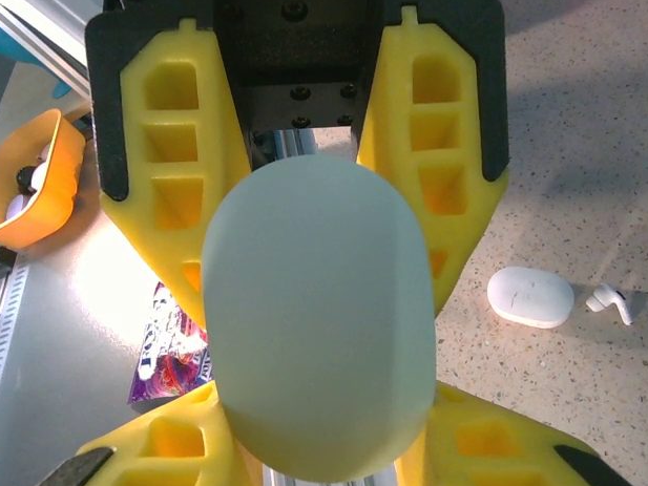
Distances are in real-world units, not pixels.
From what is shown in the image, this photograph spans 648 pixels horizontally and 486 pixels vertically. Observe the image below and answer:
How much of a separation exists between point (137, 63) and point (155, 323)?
397 millimetres

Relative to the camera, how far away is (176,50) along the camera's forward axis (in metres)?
0.084

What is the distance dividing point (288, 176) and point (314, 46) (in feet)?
0.192

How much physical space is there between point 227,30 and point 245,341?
74 mm

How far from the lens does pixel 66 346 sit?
52.8cm

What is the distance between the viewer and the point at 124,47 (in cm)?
8.3

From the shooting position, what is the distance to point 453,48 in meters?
0.087

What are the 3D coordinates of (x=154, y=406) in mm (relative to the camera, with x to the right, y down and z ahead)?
(-179, 173, 429)

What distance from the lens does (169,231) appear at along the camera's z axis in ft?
0.271

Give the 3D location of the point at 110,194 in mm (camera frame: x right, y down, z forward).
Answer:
(-43, -10, 82)

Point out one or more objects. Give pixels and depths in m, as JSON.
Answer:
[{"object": "white case", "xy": [530, 297], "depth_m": 0.299}]

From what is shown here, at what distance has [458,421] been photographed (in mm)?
70

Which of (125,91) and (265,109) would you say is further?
(265,109)

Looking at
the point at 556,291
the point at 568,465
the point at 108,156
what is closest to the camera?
the point at 568,465

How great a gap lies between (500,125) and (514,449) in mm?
62

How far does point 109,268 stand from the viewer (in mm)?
565

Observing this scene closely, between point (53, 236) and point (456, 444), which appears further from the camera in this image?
point (53, 236)

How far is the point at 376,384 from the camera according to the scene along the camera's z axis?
0.227 ft
